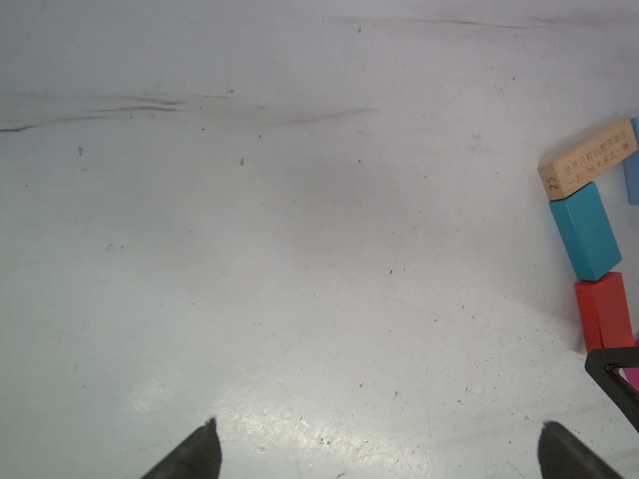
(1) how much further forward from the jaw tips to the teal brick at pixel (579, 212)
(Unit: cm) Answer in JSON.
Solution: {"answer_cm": 14.4}
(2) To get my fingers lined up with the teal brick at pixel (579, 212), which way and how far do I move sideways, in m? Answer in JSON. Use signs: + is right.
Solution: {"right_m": 0.146}
